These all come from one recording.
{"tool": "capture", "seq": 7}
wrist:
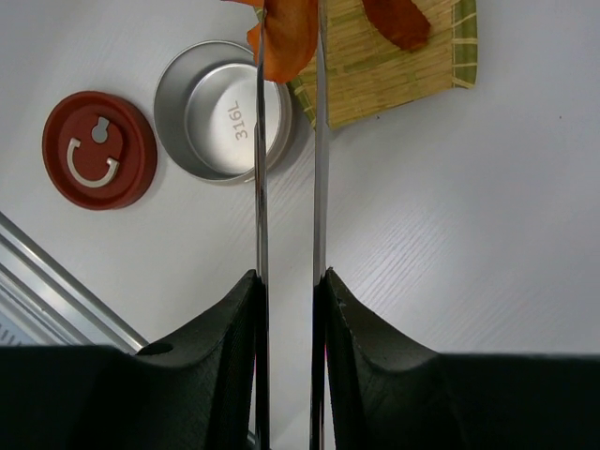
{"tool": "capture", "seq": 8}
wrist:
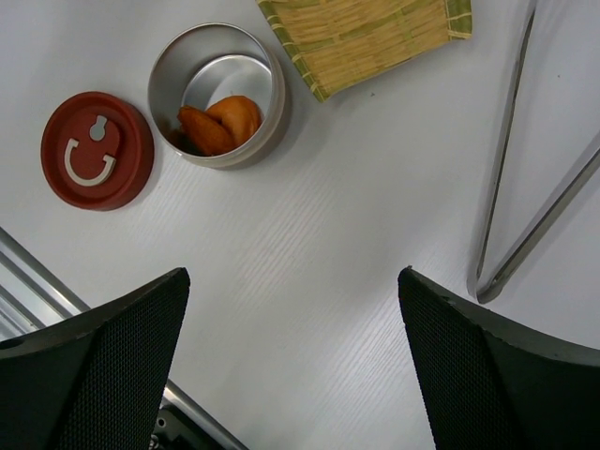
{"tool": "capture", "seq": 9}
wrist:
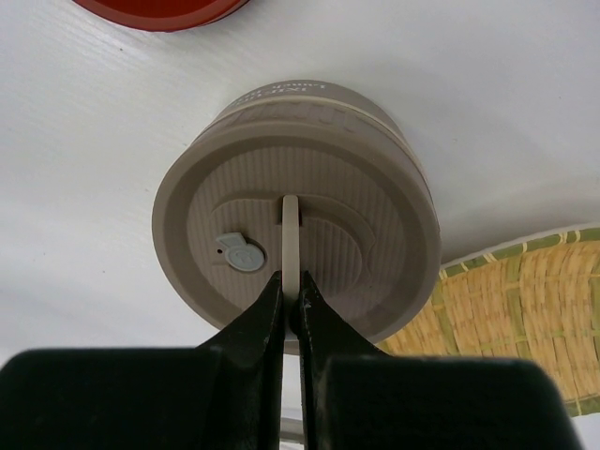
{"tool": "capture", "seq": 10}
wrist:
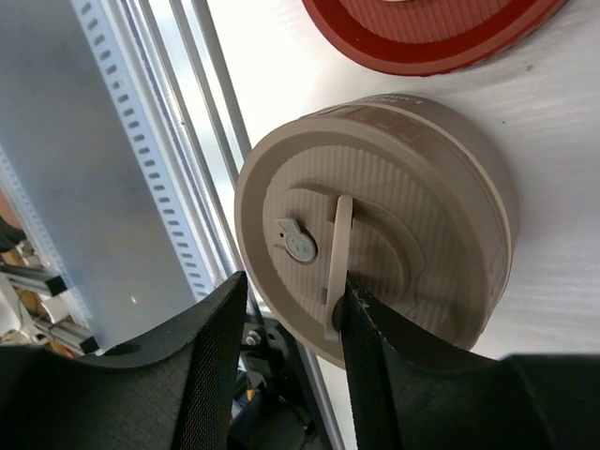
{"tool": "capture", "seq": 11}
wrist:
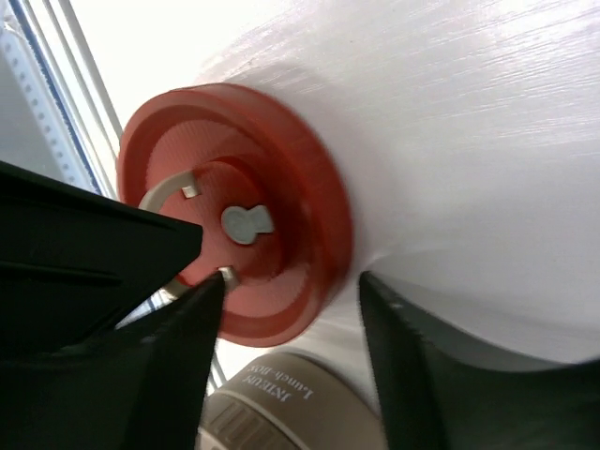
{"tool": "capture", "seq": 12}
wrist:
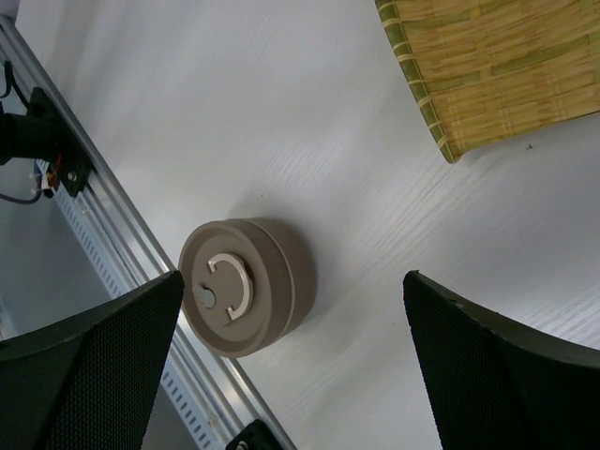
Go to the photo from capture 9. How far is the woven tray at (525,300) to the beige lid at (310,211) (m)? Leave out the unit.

0.175

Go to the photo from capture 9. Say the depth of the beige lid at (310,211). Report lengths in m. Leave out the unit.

0.137

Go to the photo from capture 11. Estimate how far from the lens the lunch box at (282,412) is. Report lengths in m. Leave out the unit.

0.166

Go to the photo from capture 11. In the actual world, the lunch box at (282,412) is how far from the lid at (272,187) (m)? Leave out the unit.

0.104

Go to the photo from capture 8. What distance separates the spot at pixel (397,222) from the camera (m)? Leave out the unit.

0.313

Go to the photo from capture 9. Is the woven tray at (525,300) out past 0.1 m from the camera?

yes

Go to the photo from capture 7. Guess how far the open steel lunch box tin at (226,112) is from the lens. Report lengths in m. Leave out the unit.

0.339

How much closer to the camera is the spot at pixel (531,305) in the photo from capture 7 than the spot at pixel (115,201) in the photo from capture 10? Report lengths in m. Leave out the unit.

0.053

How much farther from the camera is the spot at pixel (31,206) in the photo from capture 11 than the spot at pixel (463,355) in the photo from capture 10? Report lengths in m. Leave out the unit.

0.030

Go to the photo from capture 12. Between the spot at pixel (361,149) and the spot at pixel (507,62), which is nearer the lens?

spot at pixel (507,62)

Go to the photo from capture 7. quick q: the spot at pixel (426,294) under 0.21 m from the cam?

no

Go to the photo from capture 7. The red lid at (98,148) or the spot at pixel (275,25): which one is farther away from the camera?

red lid at (98,148)

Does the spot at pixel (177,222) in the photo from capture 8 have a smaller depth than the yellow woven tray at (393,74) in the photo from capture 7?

no

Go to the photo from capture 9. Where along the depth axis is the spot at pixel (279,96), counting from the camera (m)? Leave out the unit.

0.136

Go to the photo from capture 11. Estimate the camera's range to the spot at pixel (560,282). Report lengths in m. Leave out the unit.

0.101

